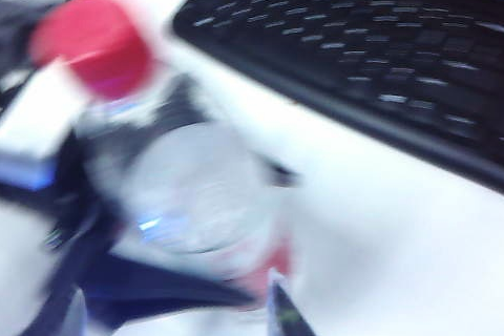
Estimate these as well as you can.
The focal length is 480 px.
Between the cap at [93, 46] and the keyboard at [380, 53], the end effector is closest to the cap.
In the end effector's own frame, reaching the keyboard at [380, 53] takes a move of 124 mm to the right, 73 mm down and 264 mm forward.
